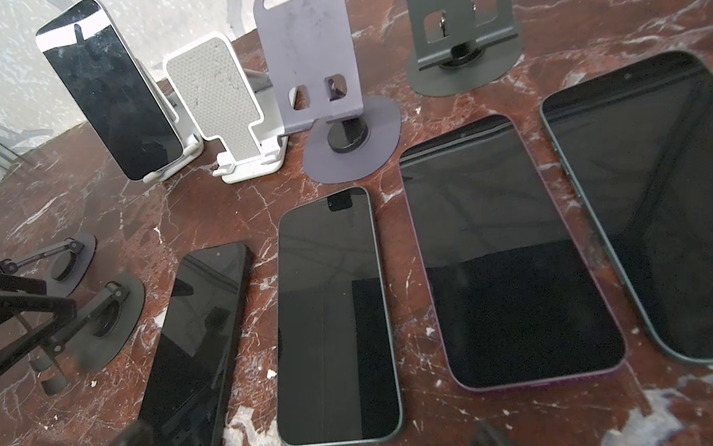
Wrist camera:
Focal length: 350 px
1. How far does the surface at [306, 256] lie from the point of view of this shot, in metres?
about 0.239 m
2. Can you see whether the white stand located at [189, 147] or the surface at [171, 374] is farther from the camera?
the white stand located at [189, 147]
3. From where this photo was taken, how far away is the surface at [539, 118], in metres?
about 0.240 m
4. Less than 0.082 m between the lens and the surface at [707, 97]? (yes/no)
no
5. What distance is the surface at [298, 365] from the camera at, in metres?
about 0.203 m
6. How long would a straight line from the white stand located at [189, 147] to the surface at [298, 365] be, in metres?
about 0.245 m
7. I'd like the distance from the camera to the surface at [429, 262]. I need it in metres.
about 0.207 m
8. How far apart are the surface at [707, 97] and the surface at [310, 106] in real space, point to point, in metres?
about 0.205 m
